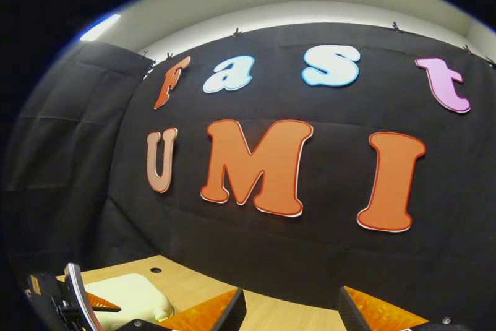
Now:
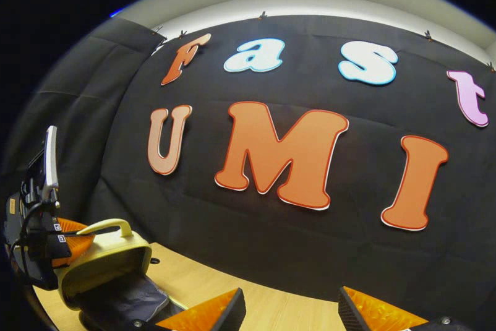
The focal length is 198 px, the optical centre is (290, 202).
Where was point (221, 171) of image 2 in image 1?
[205, 186]
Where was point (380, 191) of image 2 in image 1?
[354, 193]
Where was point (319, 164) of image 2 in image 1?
[288, 172]
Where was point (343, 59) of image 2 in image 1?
[306, 65]
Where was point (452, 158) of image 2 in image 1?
[430, 150]
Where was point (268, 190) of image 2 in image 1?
[245, 201]
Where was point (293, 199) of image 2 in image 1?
[268, 208]
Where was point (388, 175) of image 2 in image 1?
[360, 176]
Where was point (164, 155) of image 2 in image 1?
[159, 174]
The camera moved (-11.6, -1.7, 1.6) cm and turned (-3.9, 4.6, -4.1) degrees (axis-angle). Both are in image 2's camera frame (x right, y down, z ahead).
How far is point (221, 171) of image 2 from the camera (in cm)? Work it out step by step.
Match in image 1: (205, 186)
Lens distortion: too large to triangulate
Depth ≈ 60.6 cm
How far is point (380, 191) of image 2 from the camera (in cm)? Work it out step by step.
Match in image 1: (354, 193)
Lens distortion: too large to triangulate
Depth ≈ 50.3 cm
